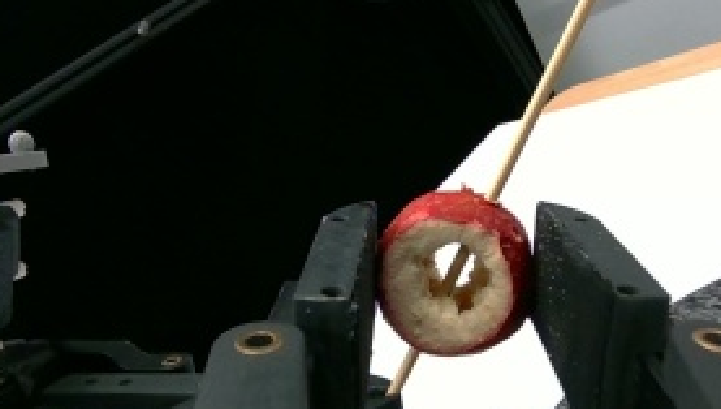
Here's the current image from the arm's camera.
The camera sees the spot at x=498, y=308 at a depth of 9 centimetres.
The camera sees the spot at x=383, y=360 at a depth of 34 centimetres.
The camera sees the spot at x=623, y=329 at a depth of 7 centimetres.
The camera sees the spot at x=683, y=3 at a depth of 135 centimetres.
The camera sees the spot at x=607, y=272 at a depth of 7 centimetres.
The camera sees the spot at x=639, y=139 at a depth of 37 centimetres.
